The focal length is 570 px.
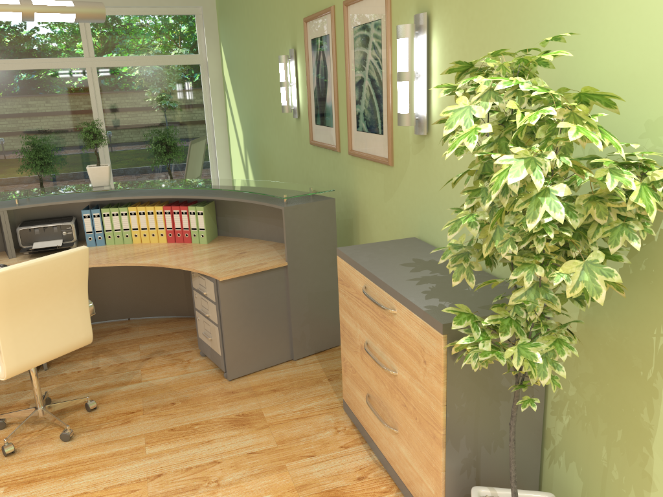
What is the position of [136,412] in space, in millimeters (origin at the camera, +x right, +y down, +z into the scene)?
(-1150, 967, 3382)

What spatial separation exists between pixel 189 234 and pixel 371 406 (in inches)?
84.8

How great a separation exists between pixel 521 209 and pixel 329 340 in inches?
111

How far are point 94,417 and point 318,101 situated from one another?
2761 millimetres

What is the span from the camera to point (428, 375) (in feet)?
7.20

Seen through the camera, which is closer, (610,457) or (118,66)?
(610,457)

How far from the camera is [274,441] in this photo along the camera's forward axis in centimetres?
305

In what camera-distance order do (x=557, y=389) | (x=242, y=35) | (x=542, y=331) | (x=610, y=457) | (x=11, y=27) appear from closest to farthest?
(x=542, y=331) < (x=610, y=457) < (x=557, y=389) < (x=242, y=35) < (x=11, y=27)

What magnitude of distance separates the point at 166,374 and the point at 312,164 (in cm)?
211

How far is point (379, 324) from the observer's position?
8.53ft

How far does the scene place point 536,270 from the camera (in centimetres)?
154

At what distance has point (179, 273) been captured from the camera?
4670mm

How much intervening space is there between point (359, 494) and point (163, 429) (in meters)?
1.22

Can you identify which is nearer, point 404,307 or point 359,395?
point 404,307

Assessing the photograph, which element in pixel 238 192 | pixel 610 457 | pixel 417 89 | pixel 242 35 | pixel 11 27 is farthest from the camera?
pixel 11 27

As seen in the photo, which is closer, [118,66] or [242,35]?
[242,35]

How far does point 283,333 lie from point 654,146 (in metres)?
2.66

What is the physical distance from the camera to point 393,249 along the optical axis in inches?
117

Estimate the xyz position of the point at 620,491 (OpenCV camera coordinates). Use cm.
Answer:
(100, 84, 198)

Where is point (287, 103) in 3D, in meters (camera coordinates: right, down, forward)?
(-0.38, -1.27, 5.01)

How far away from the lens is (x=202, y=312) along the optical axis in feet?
12.4

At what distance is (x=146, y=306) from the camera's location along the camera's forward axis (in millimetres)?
4767

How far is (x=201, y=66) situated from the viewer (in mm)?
8694
